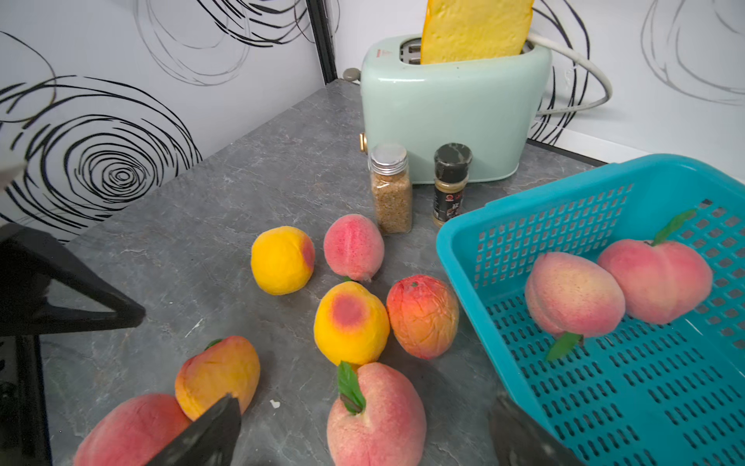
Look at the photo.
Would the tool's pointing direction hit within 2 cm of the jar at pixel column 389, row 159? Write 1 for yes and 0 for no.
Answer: 0
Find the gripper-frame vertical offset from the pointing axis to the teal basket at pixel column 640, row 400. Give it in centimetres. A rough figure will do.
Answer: 14 cm down
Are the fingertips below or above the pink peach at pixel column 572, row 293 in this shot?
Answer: below
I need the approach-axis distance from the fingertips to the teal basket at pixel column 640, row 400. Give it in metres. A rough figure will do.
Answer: 0.08 m
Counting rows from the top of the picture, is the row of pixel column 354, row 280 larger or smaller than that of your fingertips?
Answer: smaller
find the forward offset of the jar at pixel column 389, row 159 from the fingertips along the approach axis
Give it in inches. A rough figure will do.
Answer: 9 in
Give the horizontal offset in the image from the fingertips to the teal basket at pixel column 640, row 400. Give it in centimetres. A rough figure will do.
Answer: 24 cm to the right
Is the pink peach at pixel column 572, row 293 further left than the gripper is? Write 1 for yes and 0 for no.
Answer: 0
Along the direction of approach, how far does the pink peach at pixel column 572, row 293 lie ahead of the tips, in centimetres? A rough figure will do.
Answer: 11 cm
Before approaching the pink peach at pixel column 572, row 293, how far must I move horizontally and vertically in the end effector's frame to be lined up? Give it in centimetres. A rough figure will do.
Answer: 18 cm to the right and 5 cm down
